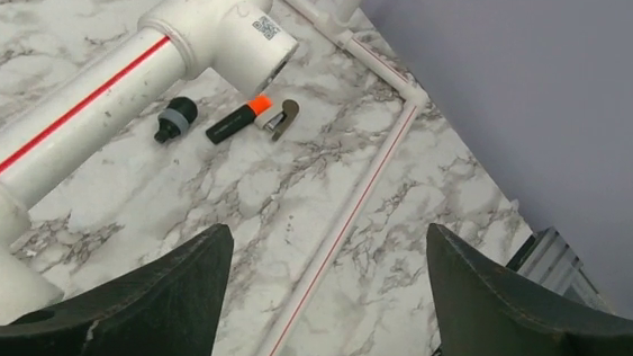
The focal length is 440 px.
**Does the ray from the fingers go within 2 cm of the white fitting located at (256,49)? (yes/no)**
No

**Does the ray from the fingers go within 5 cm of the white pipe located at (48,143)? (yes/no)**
No

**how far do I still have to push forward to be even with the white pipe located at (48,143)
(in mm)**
24 mm or so.

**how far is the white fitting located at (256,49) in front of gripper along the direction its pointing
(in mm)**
Approximately 92 mm.

